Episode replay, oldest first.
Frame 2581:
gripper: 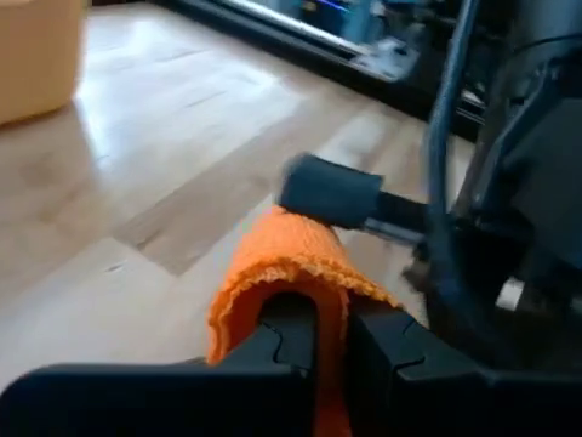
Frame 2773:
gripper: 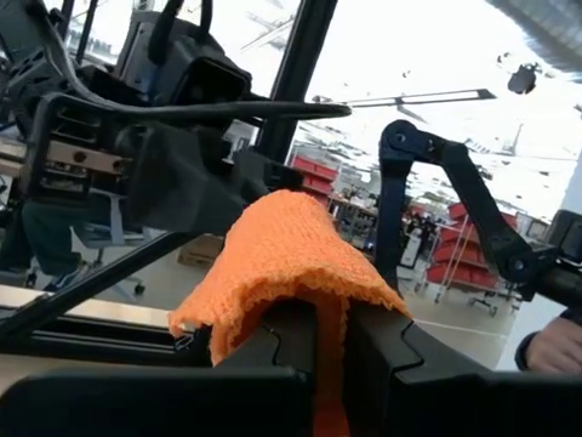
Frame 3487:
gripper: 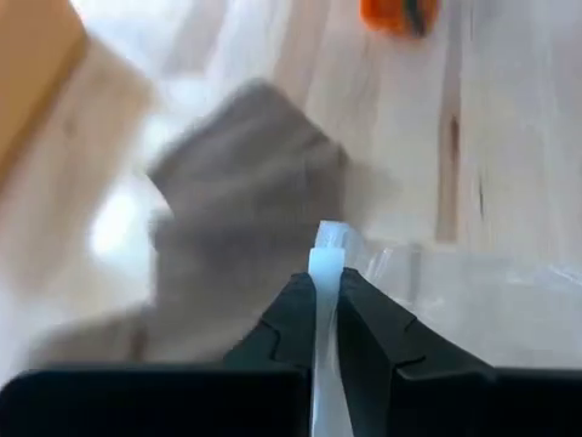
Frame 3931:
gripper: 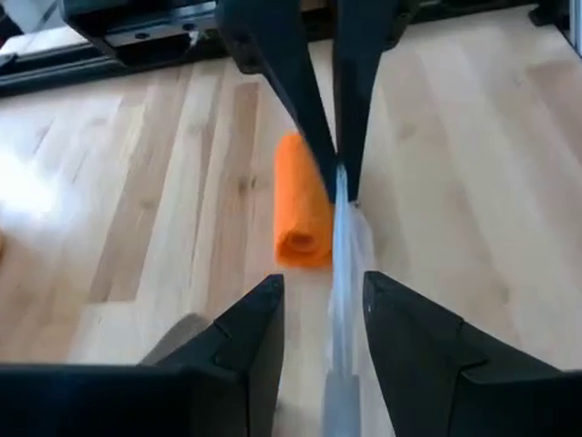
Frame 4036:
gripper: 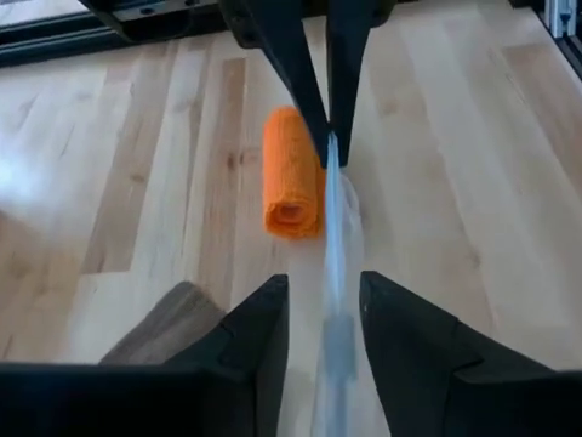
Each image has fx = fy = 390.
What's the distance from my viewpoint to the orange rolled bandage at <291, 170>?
Its depth is about 11.6 in.
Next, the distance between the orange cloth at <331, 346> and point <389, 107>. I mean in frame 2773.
Estimated: 177.5 in.
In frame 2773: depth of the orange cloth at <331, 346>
About 3.4 in.
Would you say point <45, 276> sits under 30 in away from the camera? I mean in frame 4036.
Yes.
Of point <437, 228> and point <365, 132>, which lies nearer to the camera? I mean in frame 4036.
Point <437, 228> is in front.
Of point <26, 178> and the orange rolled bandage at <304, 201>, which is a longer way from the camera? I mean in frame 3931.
Point <26, 178> is the farther one.
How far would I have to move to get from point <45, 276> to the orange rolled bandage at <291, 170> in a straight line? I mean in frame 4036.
Estimated: 8.9 in.
